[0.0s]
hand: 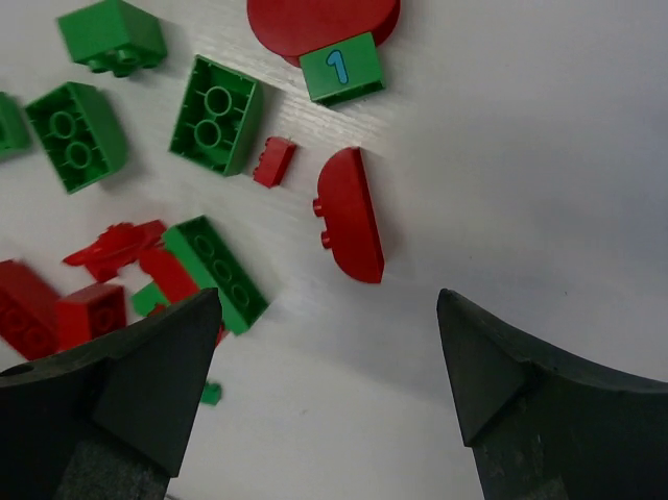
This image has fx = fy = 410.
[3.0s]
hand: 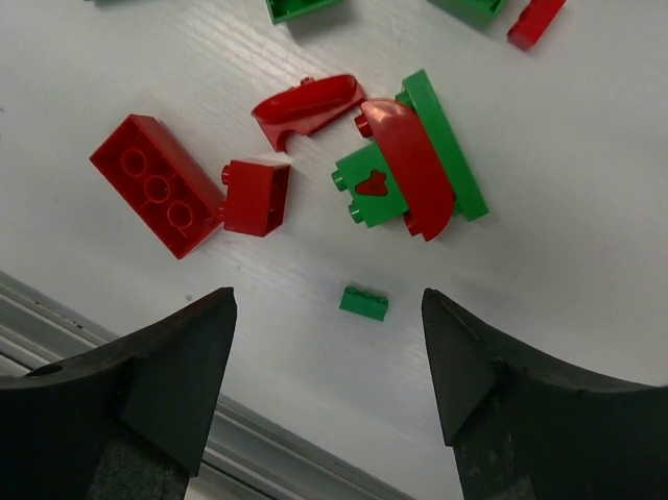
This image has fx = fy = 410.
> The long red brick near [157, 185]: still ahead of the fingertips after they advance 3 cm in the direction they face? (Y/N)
Y
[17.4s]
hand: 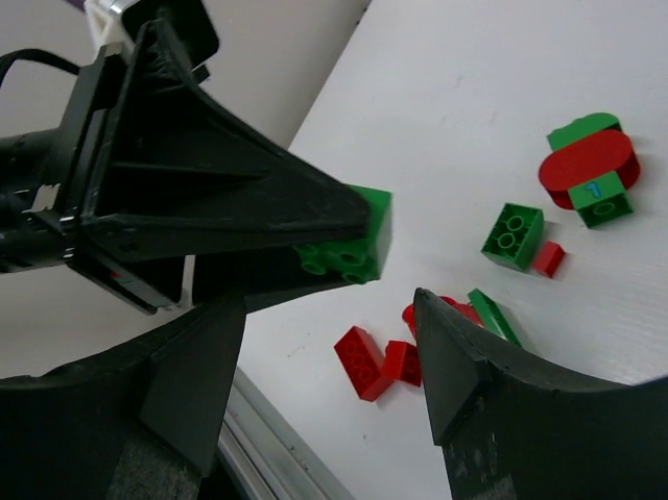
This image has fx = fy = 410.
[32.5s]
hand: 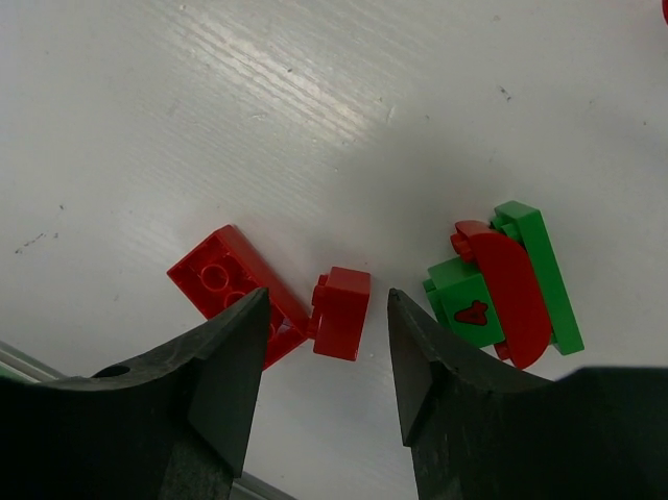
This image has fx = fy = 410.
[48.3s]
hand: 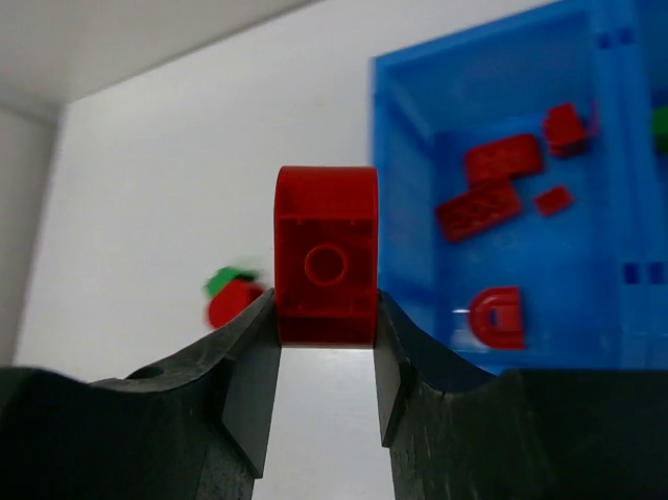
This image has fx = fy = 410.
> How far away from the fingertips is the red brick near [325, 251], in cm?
Close to 2.8 cm.
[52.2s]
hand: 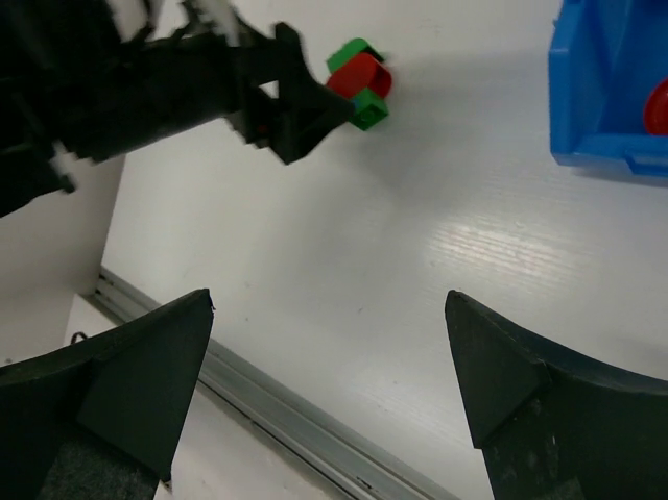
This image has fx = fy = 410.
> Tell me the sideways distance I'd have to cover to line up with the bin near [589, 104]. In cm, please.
Estimate: 15.9 cm right.
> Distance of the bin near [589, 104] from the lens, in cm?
It's 25.3 cm away.
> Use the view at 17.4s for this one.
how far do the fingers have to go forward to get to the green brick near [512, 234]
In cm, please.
13.5 cm forward.
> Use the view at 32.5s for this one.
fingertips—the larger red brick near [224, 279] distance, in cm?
It's 5.9 cm.
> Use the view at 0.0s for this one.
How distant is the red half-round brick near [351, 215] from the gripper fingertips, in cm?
Distance is 4.8 cm.
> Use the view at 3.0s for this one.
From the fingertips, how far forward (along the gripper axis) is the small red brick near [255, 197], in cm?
Around 4.9 cm forward.
